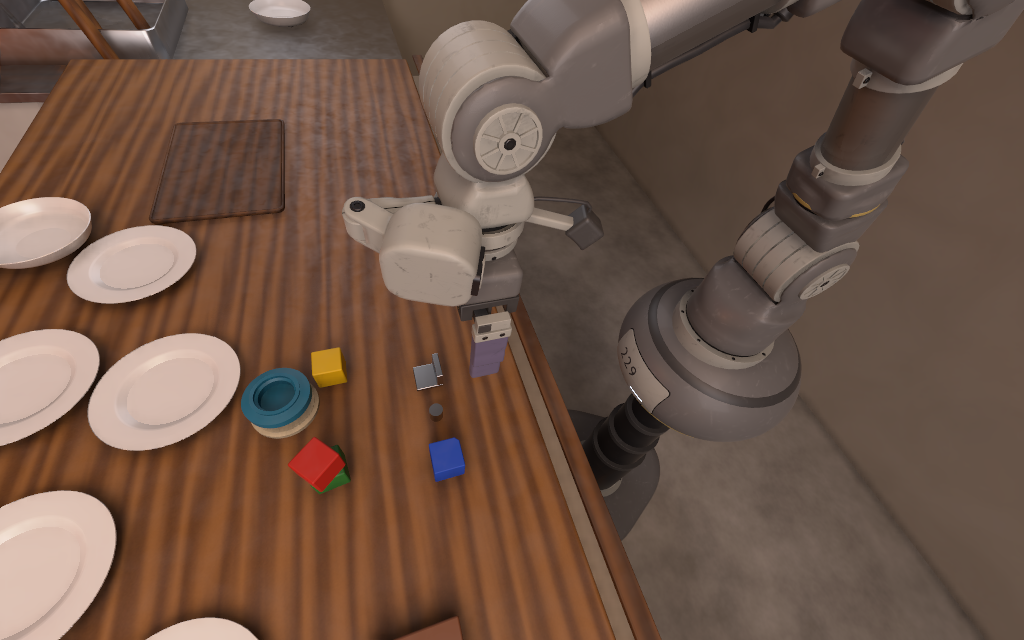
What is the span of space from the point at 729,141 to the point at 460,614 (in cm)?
241.1

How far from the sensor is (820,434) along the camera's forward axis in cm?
190.2

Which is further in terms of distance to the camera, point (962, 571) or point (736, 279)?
point (962, 571)

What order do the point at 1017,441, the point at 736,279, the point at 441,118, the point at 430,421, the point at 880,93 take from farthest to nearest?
the point at 1017,441 > the point at 430,421 > the point at 736,279 > the point at 880,93 > the point at 441,118

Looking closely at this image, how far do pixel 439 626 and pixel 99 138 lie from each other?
1442 mm

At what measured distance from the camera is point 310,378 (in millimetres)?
752

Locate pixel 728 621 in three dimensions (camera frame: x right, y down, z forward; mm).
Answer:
(759, 1058, 1418)

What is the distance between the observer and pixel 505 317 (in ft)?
1.068

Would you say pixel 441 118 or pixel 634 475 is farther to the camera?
pixel 634 475

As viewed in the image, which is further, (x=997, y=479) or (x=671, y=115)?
(x=671, y=115)

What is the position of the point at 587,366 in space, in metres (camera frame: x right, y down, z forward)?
(0.367, 0.226, 1.965)

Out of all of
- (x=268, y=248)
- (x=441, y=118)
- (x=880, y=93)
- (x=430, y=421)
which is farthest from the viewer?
(x=268, y=248)

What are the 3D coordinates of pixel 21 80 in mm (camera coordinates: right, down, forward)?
(-1705, -832, 1405)

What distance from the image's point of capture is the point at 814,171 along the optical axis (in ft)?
1.389

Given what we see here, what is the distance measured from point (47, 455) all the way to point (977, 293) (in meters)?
2.391

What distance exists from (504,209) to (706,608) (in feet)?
5.720

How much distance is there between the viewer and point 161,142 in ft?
3.593

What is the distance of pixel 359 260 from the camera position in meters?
0.936

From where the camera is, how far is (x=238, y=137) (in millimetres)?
1136

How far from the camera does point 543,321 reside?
2.093m

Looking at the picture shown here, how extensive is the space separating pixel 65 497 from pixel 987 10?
3.634 ft

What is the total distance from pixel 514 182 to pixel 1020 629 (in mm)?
2373

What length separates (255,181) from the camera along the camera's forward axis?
40.87 inches
